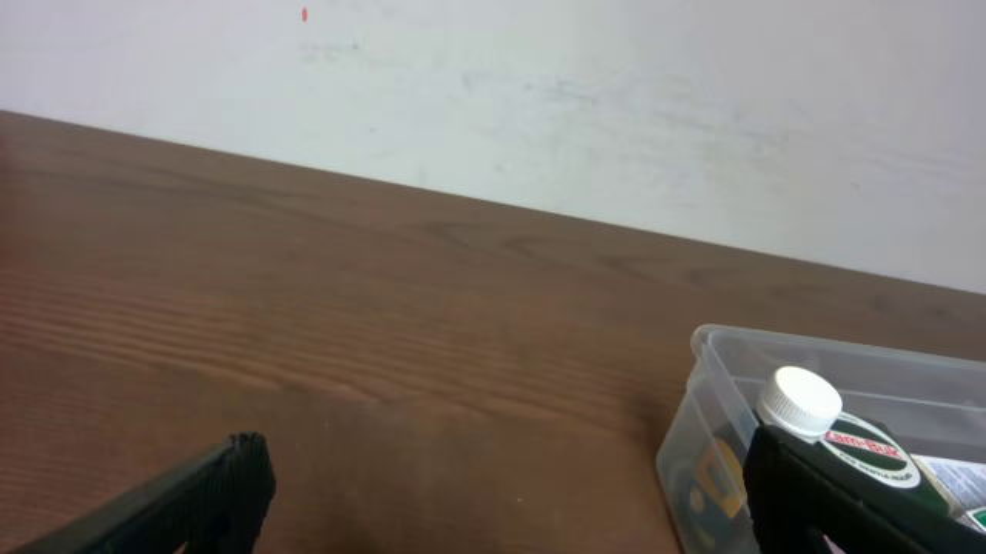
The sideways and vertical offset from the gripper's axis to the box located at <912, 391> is 0.261 m right and 0.128 m down.
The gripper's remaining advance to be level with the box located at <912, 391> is 0.177 m.
